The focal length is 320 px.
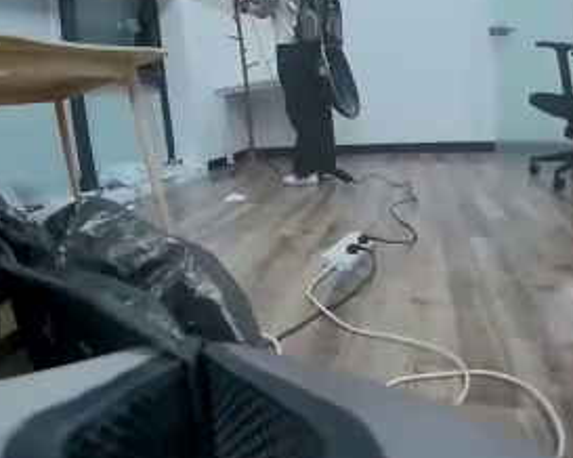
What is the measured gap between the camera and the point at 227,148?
10.059ft

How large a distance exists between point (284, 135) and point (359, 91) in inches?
35.09

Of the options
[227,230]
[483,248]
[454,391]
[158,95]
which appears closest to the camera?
[454,391]

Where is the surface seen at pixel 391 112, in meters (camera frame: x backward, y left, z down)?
(-2.892, -1.018, -1.060)

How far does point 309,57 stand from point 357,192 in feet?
2.743

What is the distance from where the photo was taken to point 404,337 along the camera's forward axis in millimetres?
651

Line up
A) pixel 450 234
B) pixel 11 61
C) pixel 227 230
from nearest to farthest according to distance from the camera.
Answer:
pixel 11 61 < pixel 450 234 < pixel 227 230

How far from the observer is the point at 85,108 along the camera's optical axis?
1754mm

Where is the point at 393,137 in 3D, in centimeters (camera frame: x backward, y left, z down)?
(-296.9, -103.8, -83.8)

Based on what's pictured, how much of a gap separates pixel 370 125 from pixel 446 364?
2.771 meters

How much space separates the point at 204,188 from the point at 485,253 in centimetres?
170.2

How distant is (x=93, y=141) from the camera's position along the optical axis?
6.177 ft

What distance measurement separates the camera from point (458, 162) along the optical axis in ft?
7.798

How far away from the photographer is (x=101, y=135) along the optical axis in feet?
6.390

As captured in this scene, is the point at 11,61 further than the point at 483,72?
No

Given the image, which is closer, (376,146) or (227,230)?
(227,230)

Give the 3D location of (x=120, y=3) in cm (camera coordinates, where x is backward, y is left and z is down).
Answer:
(-196.5, 129.0, -187.8)

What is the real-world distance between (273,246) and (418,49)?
255.5 cm

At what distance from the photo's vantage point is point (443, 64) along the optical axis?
258.9cm

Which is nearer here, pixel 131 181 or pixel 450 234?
pixel 450 234

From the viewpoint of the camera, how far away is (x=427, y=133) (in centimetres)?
286.3

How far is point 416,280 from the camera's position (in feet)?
2.842

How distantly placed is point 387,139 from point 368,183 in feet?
4.280
